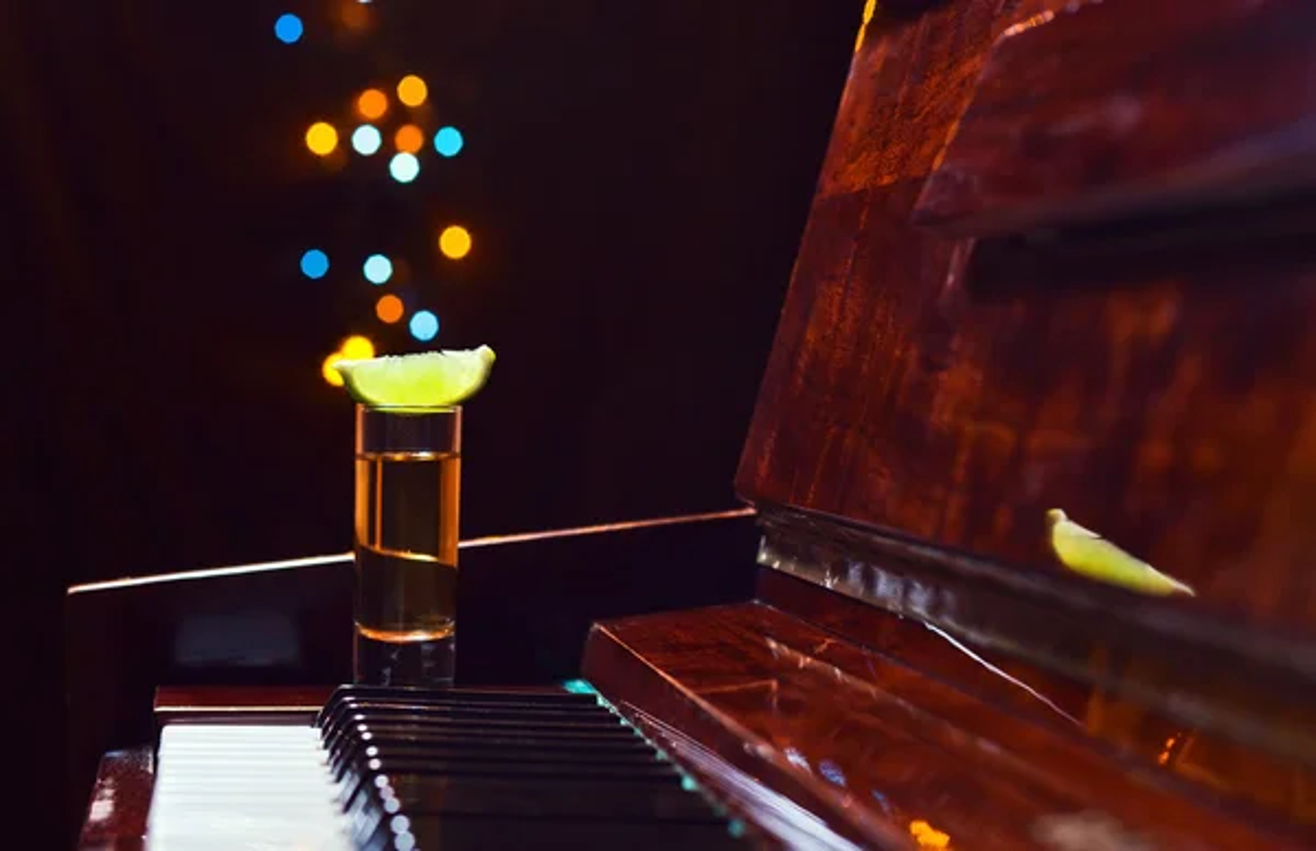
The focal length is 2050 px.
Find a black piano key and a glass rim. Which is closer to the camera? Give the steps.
Black piano key: pixel (545, 801), depth ≈ 57.3 cm
Glass rim: pixel (409, 409), depth ≈ 77.6 cm
Compare the depths: 57.3 < 77.6
Closer to the camera: black piano key
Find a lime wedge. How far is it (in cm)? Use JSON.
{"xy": [417, 378], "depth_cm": 77.8}
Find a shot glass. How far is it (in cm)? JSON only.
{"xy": [406, 545], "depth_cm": 77.8}
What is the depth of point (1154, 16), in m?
0.582
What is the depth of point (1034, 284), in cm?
62.2
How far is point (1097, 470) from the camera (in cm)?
57.2
